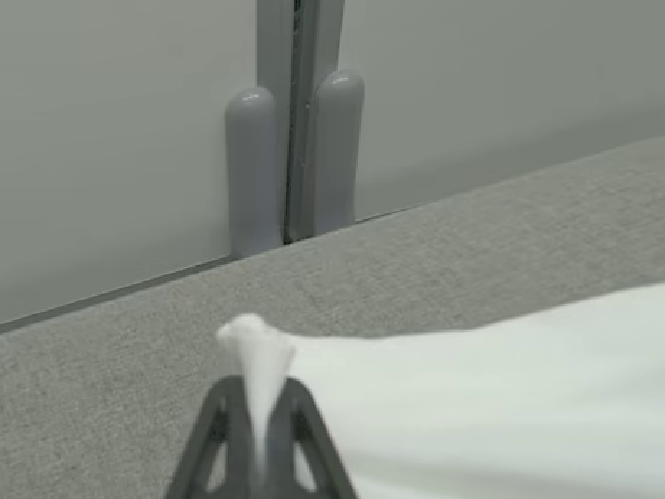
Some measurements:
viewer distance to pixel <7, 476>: 18 cm.
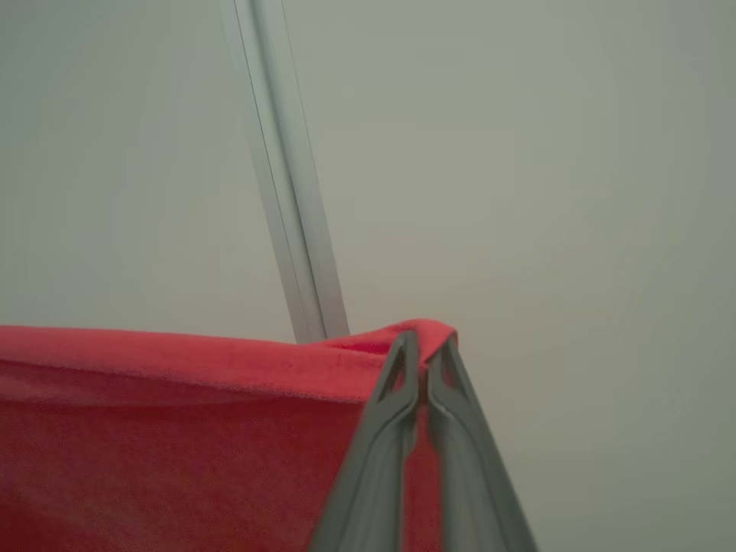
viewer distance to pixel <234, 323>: 49 cm.
